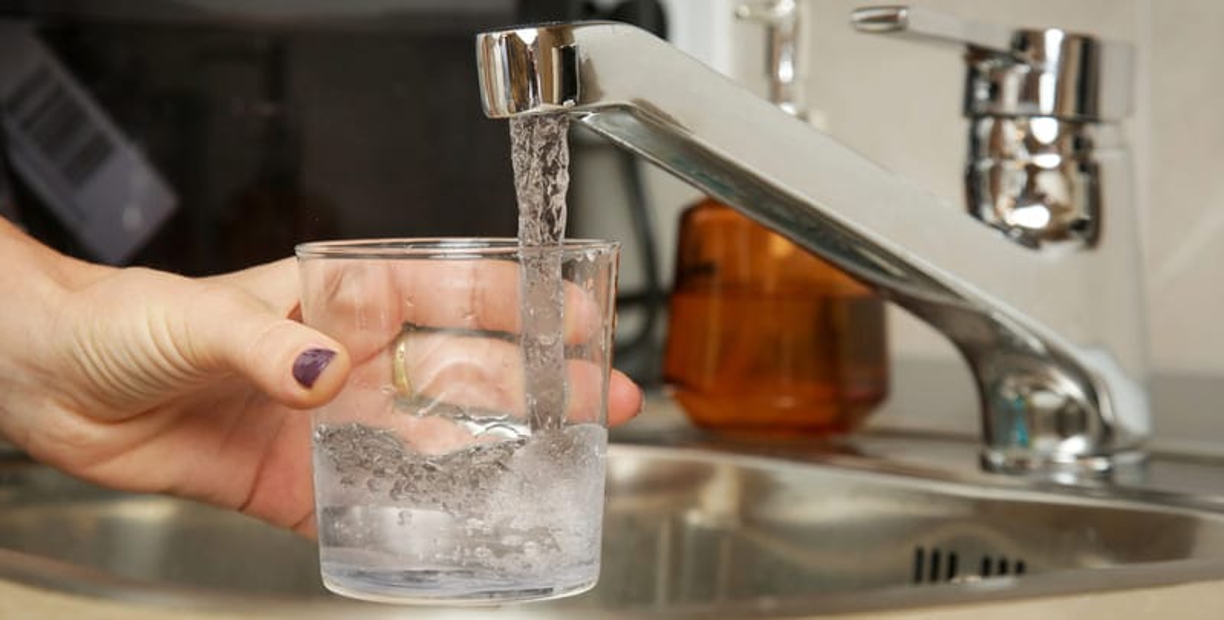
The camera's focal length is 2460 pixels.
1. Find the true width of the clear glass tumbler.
I'd estimate 8.9 centimeters.
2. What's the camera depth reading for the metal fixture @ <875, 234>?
Close to 75.7 centimeters.
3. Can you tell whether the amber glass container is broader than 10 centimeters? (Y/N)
N.
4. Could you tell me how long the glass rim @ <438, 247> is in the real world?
I'd guess 8.0 centimeters.
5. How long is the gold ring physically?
Roughly 1.8 centimeters at its longest.
